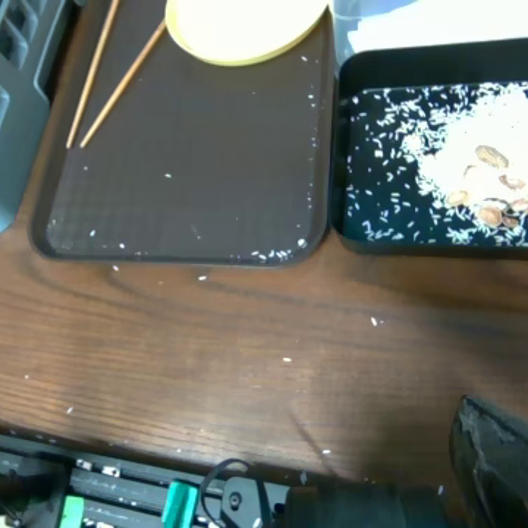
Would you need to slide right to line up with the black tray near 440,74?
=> Yes.
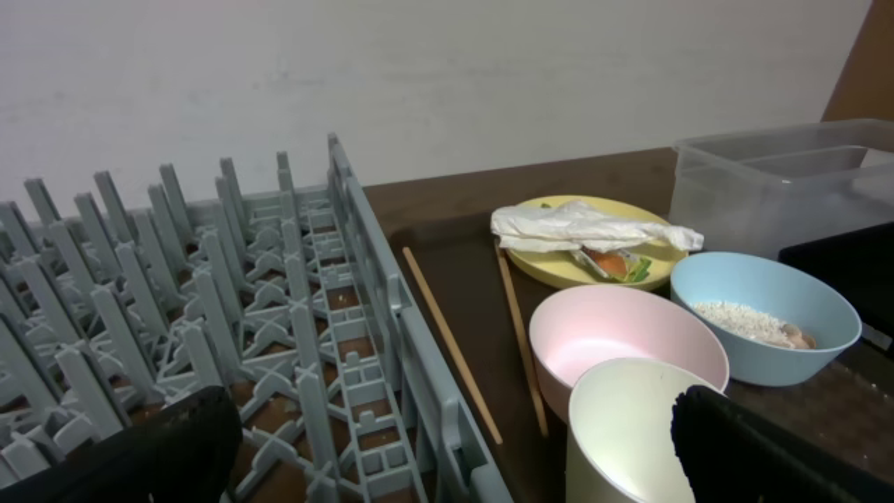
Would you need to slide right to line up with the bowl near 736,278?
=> Yes.
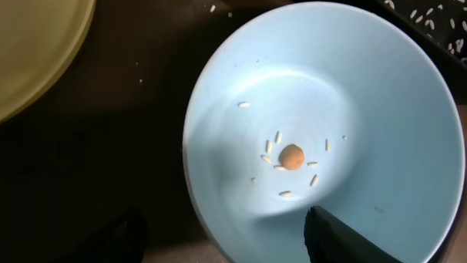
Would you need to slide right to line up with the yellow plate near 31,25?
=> No.
